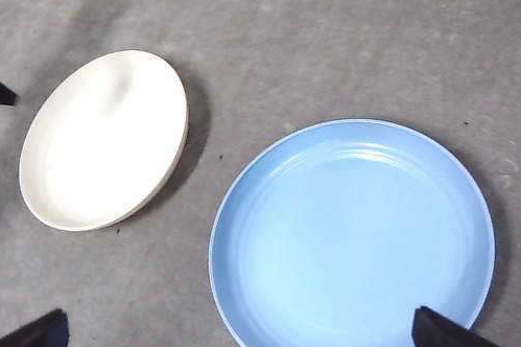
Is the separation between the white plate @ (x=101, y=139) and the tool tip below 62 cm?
yep
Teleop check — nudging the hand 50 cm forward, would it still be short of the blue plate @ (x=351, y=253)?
nope
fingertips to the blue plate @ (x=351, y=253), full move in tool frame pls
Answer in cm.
8.2 cm to the right, 8.4 cm down, 20.9 cm forward
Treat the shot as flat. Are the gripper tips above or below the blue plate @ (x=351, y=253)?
below
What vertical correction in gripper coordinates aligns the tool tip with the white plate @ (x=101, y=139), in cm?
4.0 cm down
